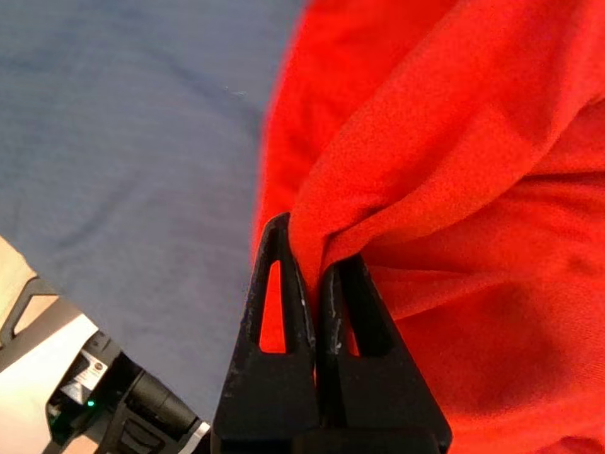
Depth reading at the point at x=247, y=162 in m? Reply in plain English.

Estimated at 0.184 m.

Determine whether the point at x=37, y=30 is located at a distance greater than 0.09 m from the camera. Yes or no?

yes

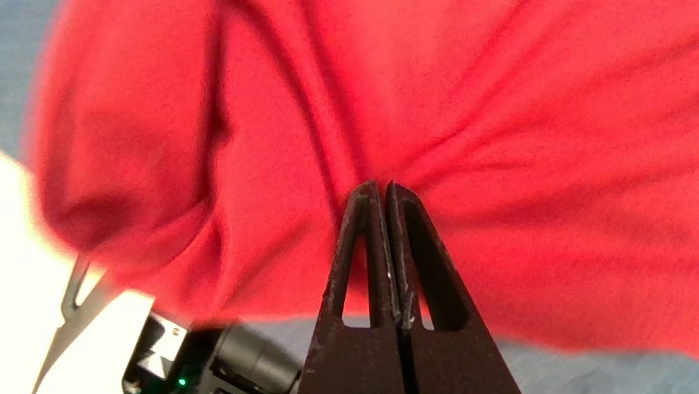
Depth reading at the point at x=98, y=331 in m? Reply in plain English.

Estimated at 0.587 m.

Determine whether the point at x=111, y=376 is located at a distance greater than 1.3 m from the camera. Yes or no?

no

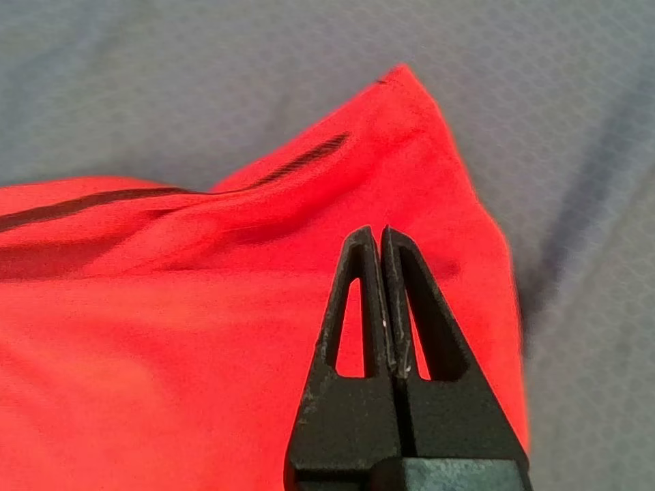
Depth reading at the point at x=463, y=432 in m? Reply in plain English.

Estimated at 0.077 m.

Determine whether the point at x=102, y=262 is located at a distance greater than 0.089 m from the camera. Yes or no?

yes

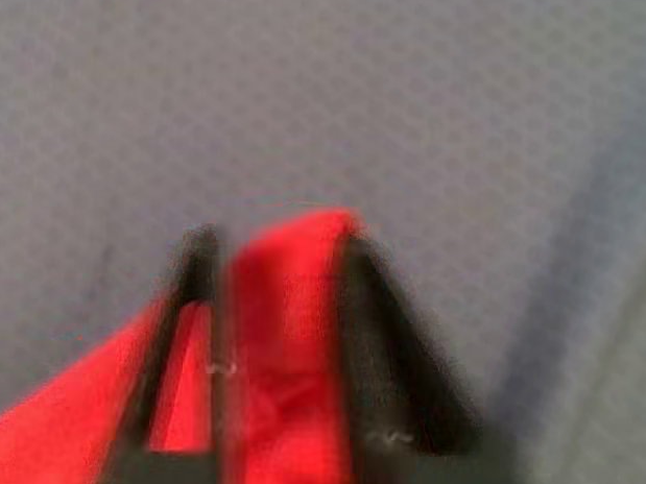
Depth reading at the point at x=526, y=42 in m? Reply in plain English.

Estimated at 0.244 m.

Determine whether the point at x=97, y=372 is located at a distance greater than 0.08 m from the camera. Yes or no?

yes

